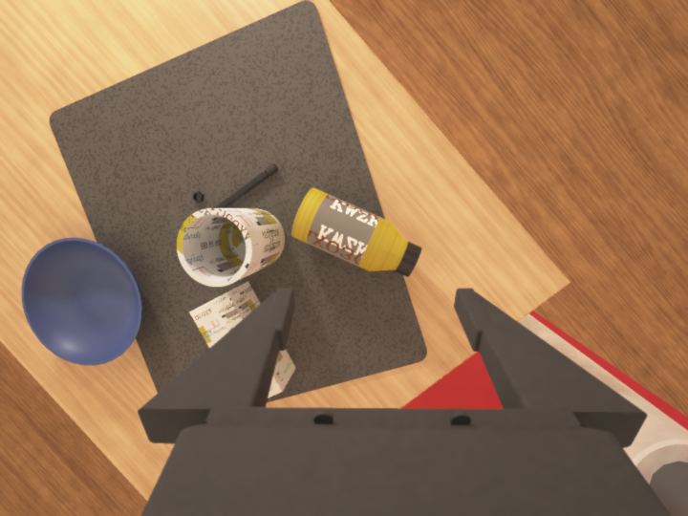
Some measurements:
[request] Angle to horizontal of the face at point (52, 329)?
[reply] About 51 degrees.
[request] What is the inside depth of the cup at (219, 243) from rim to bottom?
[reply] About 8.9 centimetres.
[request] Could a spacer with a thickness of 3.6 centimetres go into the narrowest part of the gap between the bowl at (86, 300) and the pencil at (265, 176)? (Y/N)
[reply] Y.
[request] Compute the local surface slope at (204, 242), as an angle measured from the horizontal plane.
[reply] About 90 degrees.
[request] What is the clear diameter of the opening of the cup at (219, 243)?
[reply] About 5.1 centimetres.
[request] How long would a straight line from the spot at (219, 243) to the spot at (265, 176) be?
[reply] About 7.8 centimetres.
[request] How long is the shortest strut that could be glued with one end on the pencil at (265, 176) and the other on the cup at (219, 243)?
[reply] About 1.2 centimetres.
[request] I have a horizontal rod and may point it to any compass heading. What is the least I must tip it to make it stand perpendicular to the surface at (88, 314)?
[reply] About 90 degrees.
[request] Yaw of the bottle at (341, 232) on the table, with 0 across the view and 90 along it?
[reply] About 24 degrees.
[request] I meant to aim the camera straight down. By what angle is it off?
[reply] About 10 degrees.
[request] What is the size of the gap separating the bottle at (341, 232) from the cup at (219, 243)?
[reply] About 1.5 centimetres.
